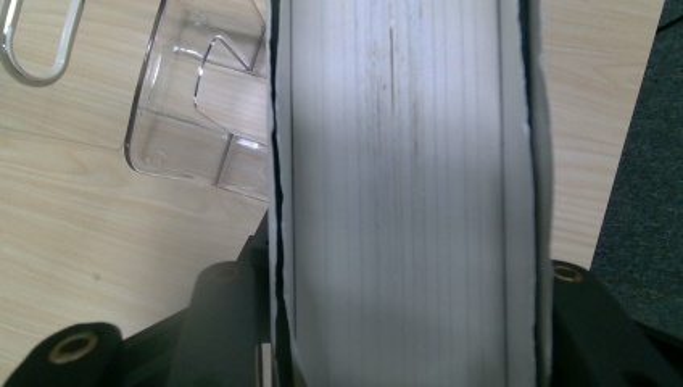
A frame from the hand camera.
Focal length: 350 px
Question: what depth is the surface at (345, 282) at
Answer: Approximately 6.5 cm

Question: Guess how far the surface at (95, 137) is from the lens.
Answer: Approximately 30.9 cm

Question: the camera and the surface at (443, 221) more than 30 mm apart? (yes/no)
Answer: Yes

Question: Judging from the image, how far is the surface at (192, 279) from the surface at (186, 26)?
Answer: Approximately 22.0 cm

